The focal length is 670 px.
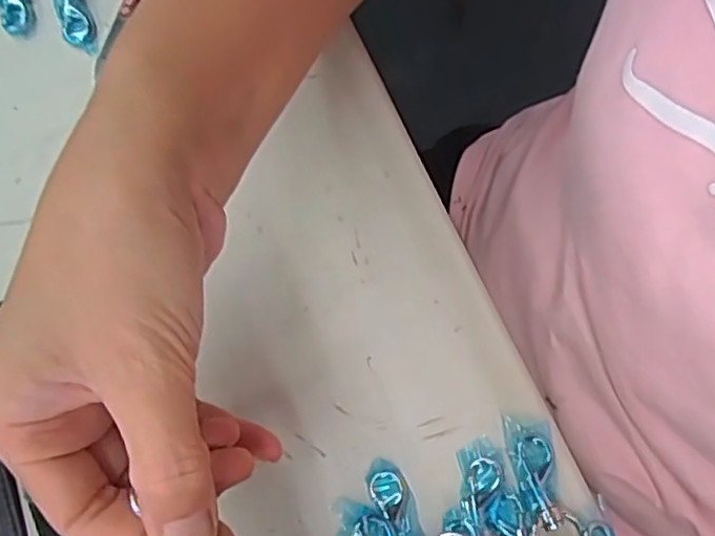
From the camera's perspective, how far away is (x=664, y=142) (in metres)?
0.231

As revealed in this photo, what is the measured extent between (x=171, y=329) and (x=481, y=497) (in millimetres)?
137

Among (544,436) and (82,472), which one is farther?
(544,436)

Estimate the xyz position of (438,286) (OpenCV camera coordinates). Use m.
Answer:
(0.035, 0.009, 0.286)

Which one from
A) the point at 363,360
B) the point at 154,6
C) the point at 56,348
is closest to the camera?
the point at 56,348

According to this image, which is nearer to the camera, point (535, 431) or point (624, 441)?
point (535, 431)

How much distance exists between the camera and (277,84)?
10.24 inches

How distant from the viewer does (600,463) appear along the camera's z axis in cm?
33.4

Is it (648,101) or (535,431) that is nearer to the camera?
(648,101)

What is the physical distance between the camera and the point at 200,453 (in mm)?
180

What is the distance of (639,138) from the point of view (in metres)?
0.237

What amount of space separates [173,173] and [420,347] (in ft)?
0.420

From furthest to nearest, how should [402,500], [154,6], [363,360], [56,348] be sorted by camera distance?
[363,360] → [402,500] → [154,6] → [56,348]

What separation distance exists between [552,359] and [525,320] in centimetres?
2.8

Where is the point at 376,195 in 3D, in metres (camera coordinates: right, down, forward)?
(0.009, -0.032, 0.305)

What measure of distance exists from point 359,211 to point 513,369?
0.321 feet

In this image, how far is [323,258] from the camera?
0.298m

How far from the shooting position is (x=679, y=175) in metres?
0.231

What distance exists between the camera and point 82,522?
0.198m

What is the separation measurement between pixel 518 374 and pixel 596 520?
0.212 ft

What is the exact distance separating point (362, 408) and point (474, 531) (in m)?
0.067

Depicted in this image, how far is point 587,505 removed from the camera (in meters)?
0.246

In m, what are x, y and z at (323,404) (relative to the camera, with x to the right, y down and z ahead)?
(-0.014, 0.057, 0.275)
